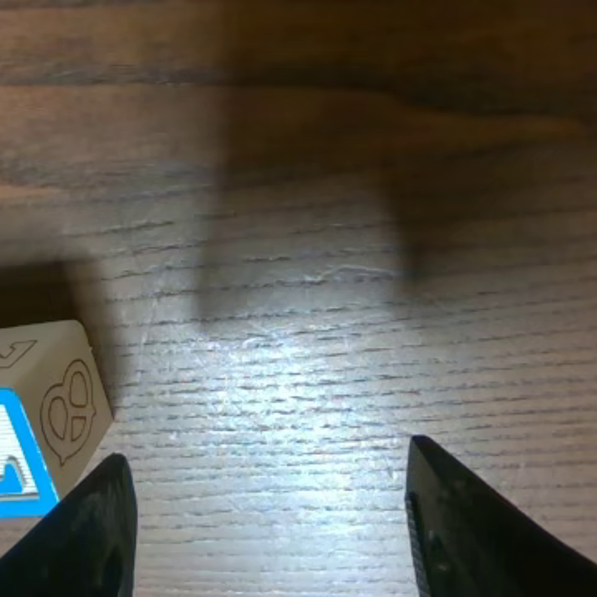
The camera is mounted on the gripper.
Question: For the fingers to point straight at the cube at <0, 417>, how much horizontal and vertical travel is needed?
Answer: left: 4.8 cm, then up: 0.9 cm

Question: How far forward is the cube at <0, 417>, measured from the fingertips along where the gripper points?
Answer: approx. 1.0 cm

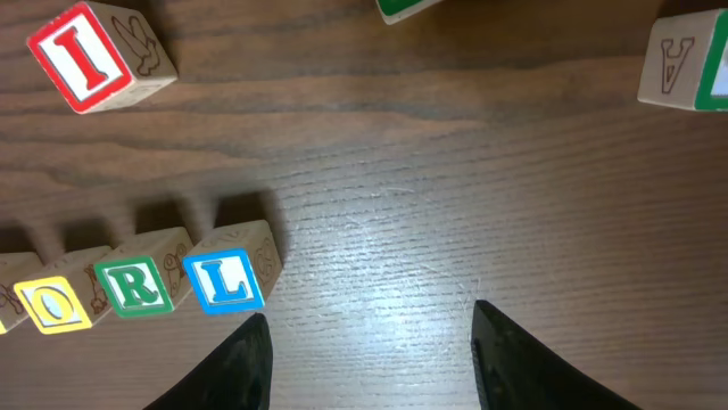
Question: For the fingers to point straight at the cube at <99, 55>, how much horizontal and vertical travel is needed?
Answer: left: 9.3 cm, then up: 6.5 cm

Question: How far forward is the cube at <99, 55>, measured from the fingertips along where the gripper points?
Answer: approx. 6.7 cm

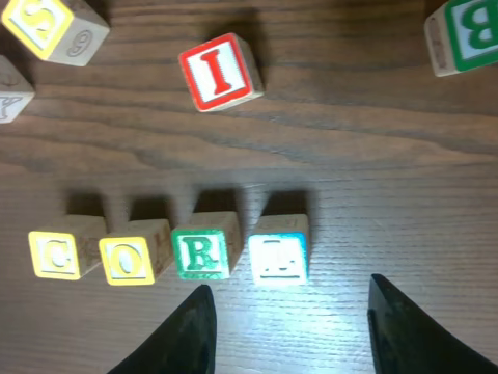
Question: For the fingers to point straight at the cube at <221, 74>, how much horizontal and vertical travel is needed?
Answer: left: 3.0 cm, then up: 5.3 cm

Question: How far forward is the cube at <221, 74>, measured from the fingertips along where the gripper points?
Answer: approx. 9.6 cm

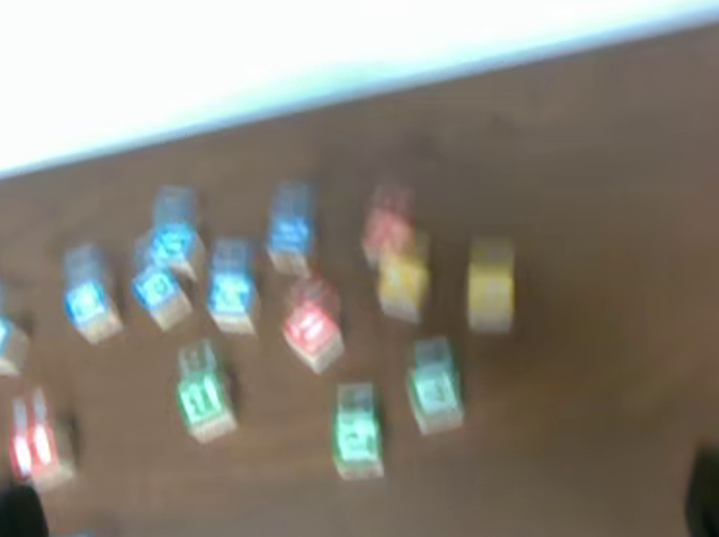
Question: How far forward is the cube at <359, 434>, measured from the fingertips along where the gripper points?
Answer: approx. 26.0 cm

